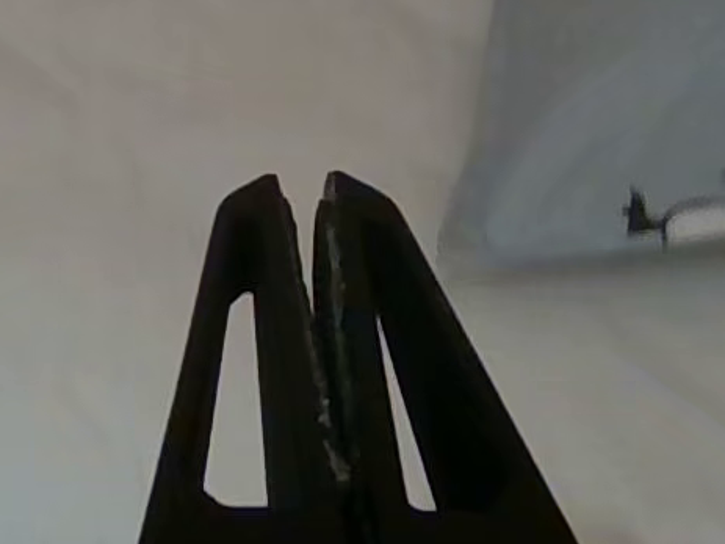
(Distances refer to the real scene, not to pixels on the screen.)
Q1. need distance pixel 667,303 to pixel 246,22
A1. about 10.8 inches

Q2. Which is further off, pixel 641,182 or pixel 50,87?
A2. pixel 50,87

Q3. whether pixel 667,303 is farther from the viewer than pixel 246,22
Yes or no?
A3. no

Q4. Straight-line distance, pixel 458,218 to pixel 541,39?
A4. about 3.4 inches

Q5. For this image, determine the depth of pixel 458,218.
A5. about 18.4 inches

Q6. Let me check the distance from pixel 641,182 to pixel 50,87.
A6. about 11.6 inches

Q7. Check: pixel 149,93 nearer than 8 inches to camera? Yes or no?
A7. no

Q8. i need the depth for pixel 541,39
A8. about 17.6 inches

